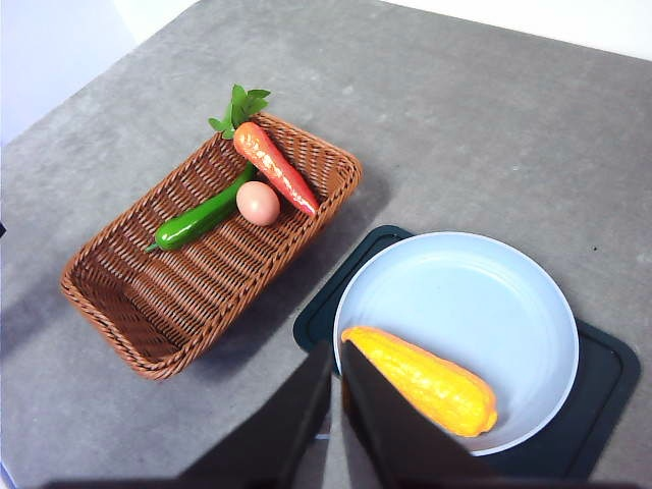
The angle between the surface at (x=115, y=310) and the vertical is 20°.
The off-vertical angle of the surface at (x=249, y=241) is 89°.
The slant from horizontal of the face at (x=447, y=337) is 2°.
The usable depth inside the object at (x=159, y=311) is 5.4 cm.
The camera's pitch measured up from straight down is 36°.
